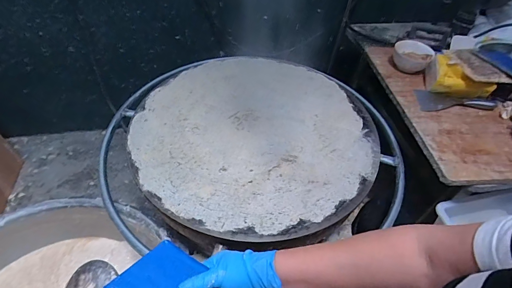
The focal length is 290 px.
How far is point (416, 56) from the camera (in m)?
0.886
